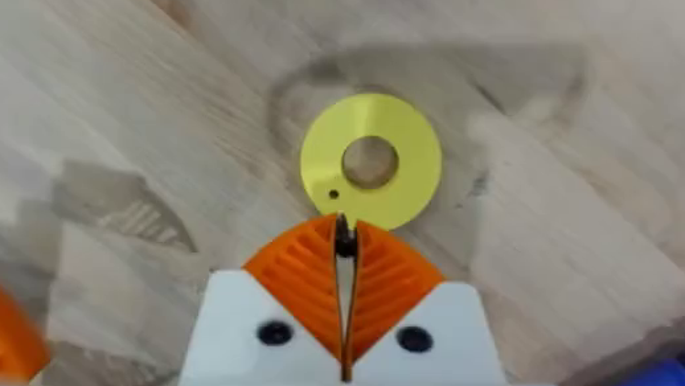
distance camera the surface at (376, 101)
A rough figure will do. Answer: Approx. 12 inches.
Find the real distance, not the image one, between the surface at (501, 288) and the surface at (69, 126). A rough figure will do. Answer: Approx. 12 inches.
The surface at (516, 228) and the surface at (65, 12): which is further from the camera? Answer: The surface at (516, 228).
